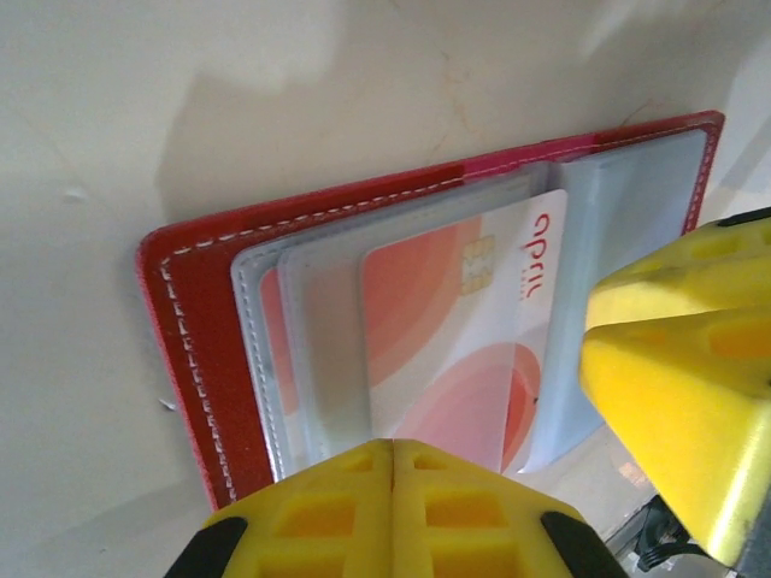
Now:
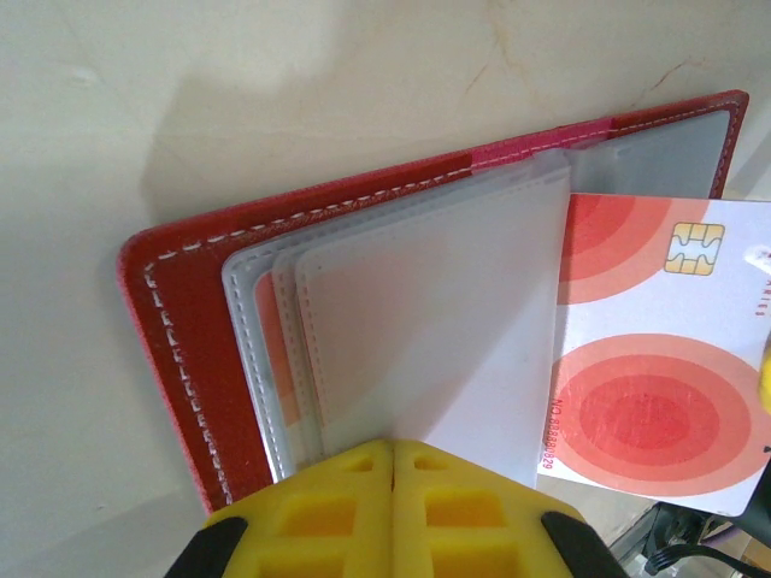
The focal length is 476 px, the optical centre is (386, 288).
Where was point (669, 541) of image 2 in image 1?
[660, 539]
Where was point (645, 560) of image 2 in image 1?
[637, 558]
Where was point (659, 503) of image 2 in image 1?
[649, 504]
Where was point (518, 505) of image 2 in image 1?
on the gripper
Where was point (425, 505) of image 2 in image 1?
on the gripper
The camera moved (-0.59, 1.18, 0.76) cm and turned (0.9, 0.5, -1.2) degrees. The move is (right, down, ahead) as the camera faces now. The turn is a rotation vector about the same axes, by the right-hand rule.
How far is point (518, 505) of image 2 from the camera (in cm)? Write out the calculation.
In image 1: it moves with the camera, so can't triangulate
Depth by eye ≈ 6.6 cm
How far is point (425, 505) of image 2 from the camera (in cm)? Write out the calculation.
In image 1: it moves with the camera, so can't triangulate
Depth by eye ≈ 6.9 cm
